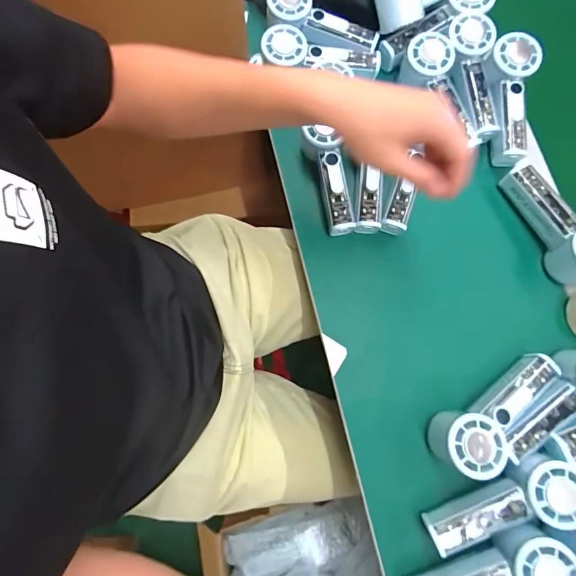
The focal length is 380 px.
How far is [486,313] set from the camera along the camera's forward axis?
1.621ft

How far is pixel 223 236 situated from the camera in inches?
20.88

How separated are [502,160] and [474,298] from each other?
0.179m

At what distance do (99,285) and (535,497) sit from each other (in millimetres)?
429

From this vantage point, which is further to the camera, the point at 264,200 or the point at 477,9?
the point at 264,200

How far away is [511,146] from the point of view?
45.4cm

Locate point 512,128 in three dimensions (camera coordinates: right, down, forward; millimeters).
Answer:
(276, -198, 455)

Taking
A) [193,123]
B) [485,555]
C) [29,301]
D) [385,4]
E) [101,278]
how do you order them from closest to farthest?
[29,301] → [101,278] → [193,123] → [485,555] → [385,4]

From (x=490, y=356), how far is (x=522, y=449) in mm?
108

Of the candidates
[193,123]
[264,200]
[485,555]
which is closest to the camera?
[193,123]

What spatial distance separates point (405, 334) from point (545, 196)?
9.28 inches

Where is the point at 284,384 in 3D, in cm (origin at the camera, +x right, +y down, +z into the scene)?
(-0.6, 14.7, 60.4)

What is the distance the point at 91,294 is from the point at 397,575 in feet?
1.350

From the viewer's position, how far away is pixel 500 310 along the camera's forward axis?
1.600ft

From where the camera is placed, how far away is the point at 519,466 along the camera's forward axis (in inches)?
15.77

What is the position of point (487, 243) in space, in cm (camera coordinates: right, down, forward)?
(26.1, -6.0, 49.7)

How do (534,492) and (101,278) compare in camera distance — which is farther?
(534,492)

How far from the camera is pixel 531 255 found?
0.474 meters

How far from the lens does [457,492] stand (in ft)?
1.371

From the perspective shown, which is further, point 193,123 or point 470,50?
point 470,50

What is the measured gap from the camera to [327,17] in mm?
471

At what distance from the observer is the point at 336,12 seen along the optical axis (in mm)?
482

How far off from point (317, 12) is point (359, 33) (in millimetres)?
61
